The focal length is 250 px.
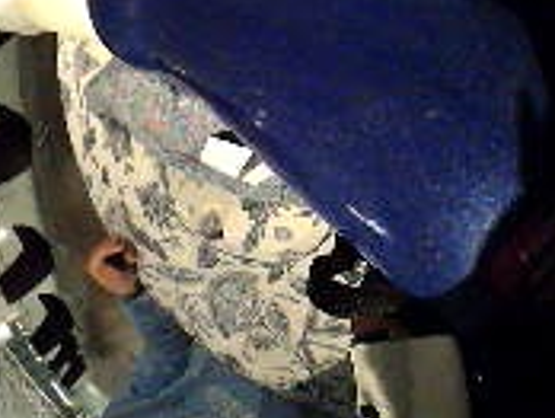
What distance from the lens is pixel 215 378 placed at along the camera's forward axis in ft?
1.380

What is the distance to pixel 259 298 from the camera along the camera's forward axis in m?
0.277

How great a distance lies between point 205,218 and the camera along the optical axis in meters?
0.272

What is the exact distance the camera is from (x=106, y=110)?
243 millimetres

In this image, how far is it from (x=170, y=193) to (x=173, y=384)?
423mm

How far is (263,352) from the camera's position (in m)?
0.305

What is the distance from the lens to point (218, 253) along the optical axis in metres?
0.282

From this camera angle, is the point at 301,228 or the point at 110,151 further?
the point at 110,151

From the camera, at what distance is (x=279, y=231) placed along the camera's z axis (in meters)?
0.239

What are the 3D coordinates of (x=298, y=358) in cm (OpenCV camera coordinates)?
(3.6, 17.8, 28.4)

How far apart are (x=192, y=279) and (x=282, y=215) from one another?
16.8 centimetres

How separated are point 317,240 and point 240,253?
86mm

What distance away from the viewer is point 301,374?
29.2 cm

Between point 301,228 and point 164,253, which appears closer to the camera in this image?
point 301,228

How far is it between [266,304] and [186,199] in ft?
0.497

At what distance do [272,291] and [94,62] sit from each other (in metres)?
0.404

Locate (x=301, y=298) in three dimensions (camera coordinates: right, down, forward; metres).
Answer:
(0.027, 0.089, 0.254)

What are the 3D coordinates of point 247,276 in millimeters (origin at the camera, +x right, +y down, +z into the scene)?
(-30, 74, 274)

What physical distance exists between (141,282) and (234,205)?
0.890ft

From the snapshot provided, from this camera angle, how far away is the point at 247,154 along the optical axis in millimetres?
204
